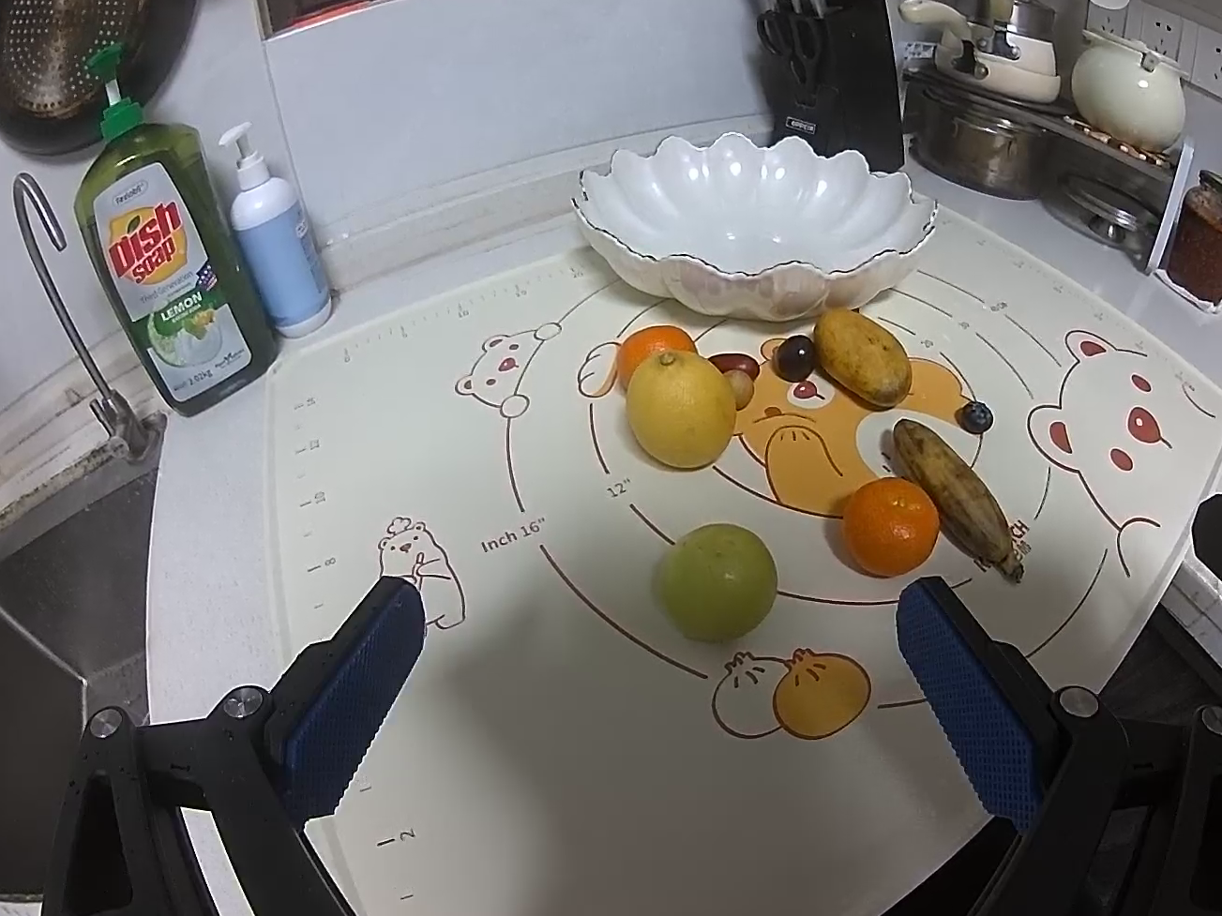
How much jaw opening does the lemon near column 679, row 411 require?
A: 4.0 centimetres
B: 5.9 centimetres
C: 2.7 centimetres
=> B
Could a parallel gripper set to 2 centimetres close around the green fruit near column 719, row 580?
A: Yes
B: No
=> B
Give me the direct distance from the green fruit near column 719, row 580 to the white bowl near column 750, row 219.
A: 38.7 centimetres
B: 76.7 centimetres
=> A
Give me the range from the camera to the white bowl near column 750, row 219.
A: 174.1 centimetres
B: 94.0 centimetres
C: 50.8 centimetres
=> C
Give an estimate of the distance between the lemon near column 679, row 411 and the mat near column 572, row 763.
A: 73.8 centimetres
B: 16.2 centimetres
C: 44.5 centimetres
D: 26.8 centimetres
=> B
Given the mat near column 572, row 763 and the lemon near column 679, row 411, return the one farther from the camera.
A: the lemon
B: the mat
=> A
